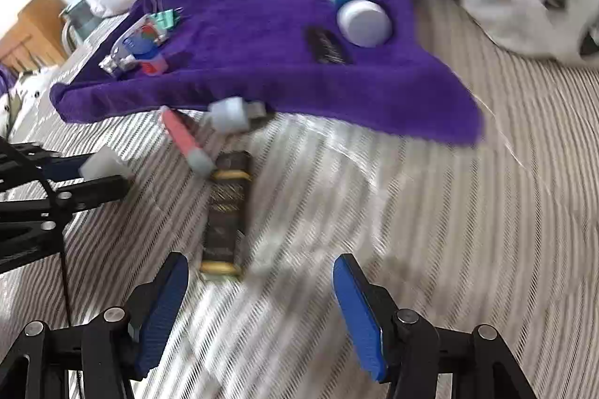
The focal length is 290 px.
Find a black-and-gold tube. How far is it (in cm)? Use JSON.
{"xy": [225, 214], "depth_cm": 15.6}
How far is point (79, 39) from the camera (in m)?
0.505
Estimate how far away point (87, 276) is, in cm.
17.3
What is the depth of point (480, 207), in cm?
12.3
